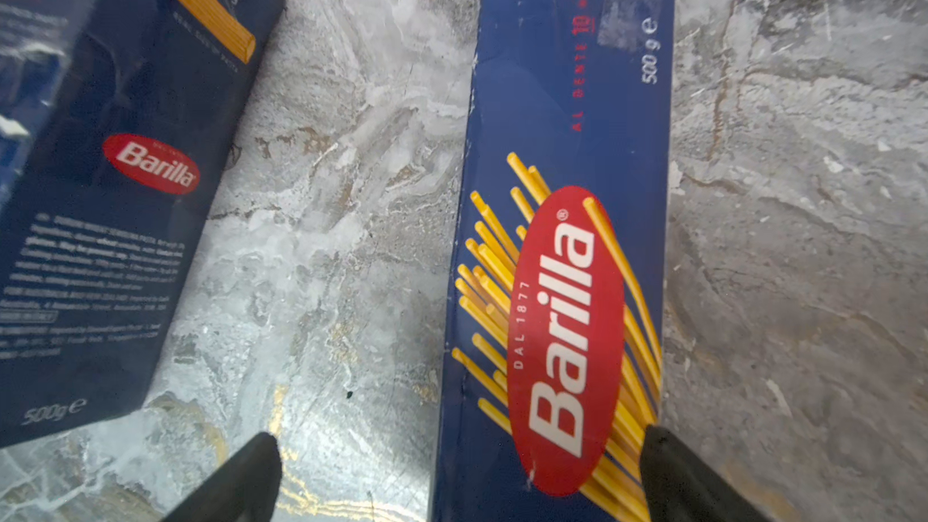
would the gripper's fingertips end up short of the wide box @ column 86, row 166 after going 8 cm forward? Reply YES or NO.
NO
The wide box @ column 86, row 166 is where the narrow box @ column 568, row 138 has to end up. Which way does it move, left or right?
left
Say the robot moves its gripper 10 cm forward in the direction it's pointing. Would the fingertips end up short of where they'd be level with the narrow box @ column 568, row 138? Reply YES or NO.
NO
